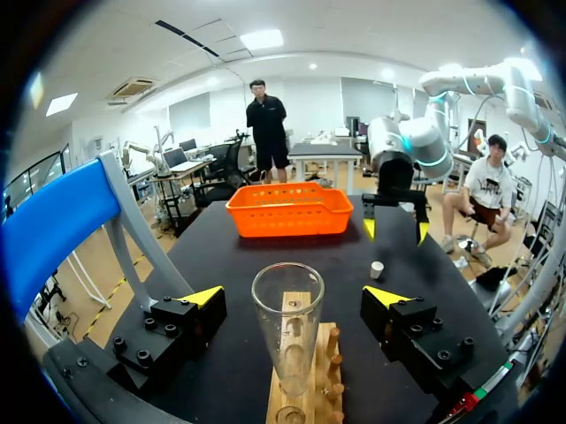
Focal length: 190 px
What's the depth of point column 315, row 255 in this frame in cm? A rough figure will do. approx. 38 cm
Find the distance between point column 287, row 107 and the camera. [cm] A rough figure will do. approx. 435 cm
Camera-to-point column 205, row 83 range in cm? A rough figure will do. approx. 330 cm
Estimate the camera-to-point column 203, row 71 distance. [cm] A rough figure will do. approx. 257 cm
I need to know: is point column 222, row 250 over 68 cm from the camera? nope
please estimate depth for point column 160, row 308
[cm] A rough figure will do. approx. 6 cm
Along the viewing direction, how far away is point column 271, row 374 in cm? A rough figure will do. approx. 17 cm
